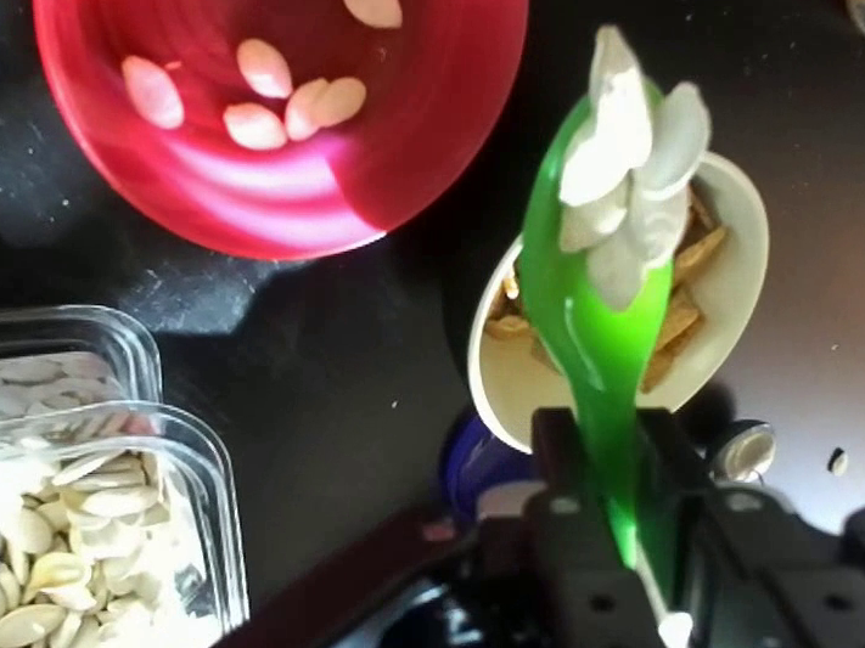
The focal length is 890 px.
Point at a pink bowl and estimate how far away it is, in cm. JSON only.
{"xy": [248, 217], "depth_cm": 24.6}
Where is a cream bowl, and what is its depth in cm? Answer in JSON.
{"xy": [740, 297], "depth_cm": 31.1}
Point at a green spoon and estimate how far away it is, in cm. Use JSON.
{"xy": [595, 344], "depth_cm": 15.4}
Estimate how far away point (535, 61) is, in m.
0.298
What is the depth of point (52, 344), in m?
0.274
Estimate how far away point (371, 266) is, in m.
0.317
